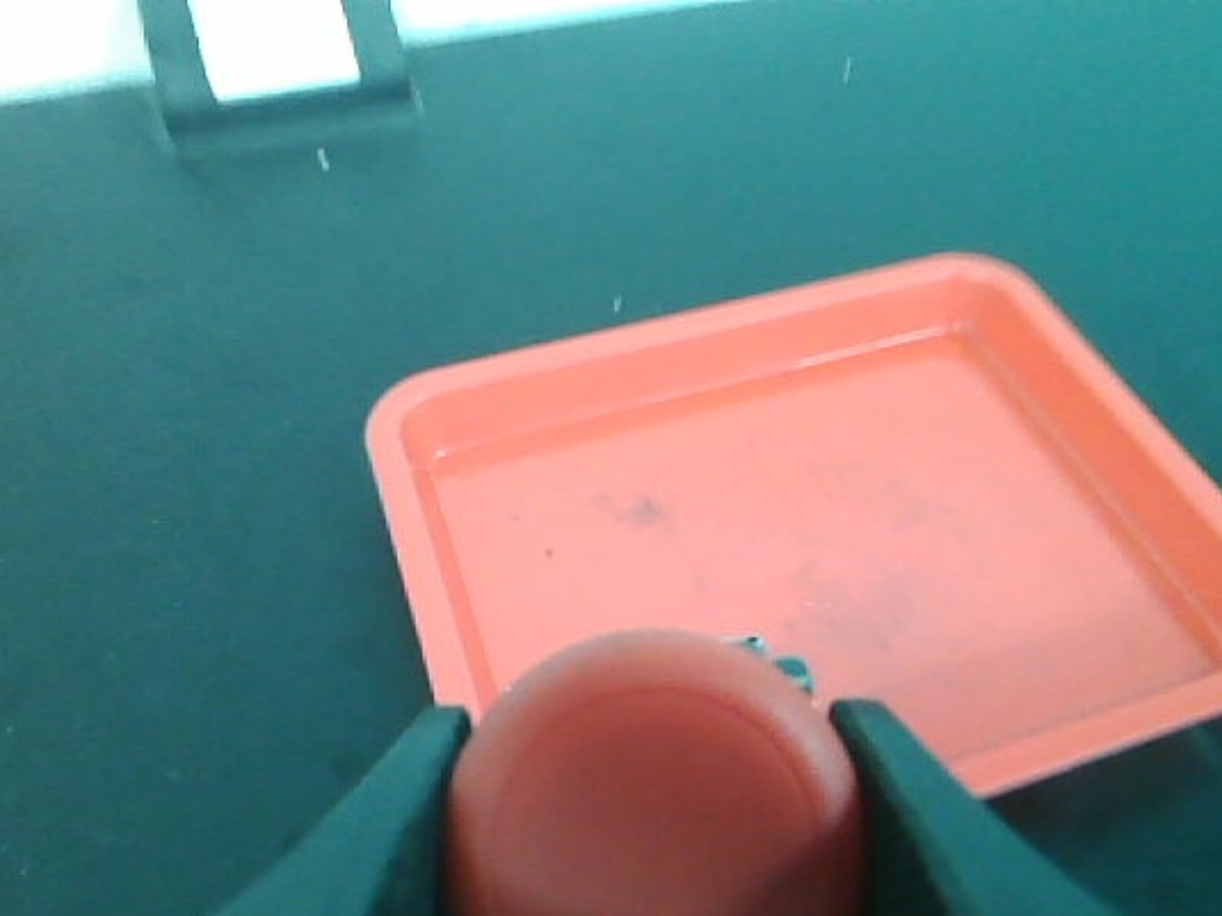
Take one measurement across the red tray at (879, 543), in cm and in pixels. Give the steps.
Real size: about 33.1 cm
Opposite edges: (423, 646), (1203, 471)
Size in pixels = sqrt((1203 - 423)^2 + (646 - 471)^2) = 799 px
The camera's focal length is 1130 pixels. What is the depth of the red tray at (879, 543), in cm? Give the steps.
Distance = focal length * real size / size in pixels = 1130 * 33.1 / 799 = 46.8 cm
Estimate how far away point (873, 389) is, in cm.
55.6
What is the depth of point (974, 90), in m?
0.742
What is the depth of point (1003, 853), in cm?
8.9
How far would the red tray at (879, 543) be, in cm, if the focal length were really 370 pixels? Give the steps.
Distance = focal length * real size / size in pixels = 370 * 33.1 / 799 = 15.3 cm
